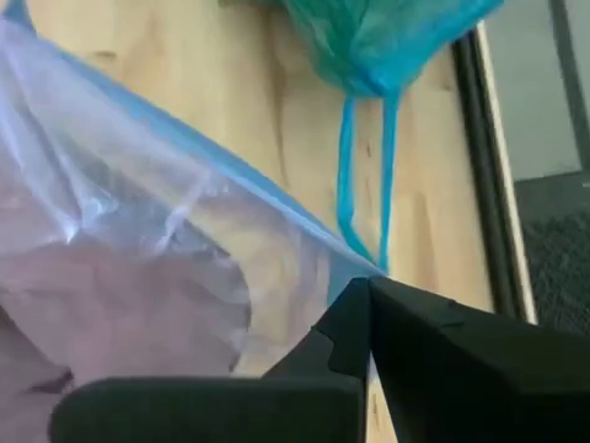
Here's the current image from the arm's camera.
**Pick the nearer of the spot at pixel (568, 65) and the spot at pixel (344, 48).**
the spot at pixel (344, 48)

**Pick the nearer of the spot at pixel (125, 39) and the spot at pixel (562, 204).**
the spot at pixel (125, 39)

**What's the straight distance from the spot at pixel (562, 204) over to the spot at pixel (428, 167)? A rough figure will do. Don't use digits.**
thirty-eight centimetres

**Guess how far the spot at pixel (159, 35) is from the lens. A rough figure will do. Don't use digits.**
thirty-six centimetres

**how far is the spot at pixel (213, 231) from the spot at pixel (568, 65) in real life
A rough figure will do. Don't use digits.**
one hundred fifty-nine centimetres

